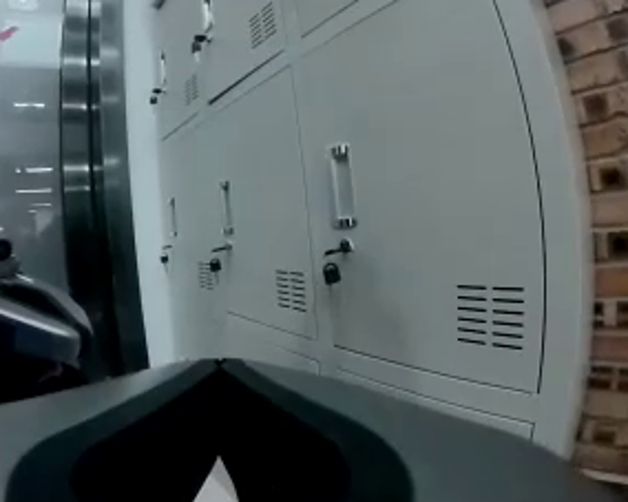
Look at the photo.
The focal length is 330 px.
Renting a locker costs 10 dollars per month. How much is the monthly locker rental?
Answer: 10 dollars per month.
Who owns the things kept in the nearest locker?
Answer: I can't tell from the photo who owns whatever may be inside it.
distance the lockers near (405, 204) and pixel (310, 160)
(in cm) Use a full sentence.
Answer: Measured in 3D, the distance from the lockers near (405, 204) to pixel (310, 160) is 15.7 centimetres.
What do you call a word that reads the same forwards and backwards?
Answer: A word that reads the same in both directions is called a palindrome.
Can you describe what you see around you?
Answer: I'm facing a bank of pale grey metal lockers with silver handles, vent slots, and keys hanging from their locks. There is a brick-patterned surface on the right, and a shiny dark metal frame beside a glassy area on the left. Part of a dark gripper shows along the bottom.
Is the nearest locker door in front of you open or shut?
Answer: It's shut.
